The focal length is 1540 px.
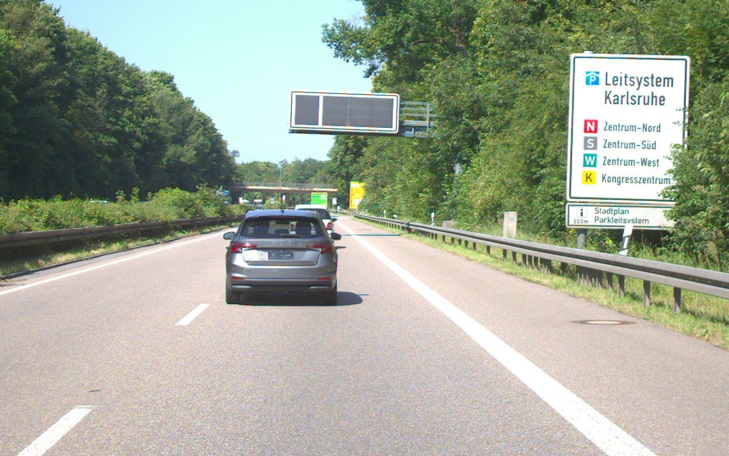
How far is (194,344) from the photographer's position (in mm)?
16386

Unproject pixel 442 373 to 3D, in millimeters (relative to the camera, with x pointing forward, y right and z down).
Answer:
(14012, 711, 1317)

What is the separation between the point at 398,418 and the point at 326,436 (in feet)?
3.30

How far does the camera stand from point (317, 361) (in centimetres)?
1478

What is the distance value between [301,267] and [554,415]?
435 inches

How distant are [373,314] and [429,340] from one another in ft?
14.2

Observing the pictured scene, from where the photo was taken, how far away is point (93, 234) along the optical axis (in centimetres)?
4459

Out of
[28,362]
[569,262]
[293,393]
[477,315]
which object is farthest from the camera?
[569,262]

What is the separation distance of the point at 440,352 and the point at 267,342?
206cm

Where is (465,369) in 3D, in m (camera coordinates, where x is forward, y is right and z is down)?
(14.24, 0.94, 1.30)

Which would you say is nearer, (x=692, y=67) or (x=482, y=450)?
(x=482, y=450)

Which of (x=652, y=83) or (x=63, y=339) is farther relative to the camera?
(x=652, y=83)

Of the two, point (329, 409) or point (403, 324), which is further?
point (403, 324)

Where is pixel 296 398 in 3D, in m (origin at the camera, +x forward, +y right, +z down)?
(12.01, -0.54, 1.32)

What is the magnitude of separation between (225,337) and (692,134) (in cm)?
1674

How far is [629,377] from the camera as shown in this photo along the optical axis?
45.4 feet

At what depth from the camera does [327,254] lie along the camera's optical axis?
71.8 ft

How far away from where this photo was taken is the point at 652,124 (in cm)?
3146

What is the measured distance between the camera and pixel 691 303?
845 inches

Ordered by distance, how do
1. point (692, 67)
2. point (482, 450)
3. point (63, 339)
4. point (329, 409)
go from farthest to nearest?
point (692, 67), point (63, 339), point (329, 409), point (482, 450)

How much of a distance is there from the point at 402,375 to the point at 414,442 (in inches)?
147

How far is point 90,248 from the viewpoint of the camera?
41.7 meters

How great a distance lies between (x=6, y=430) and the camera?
10.2 m
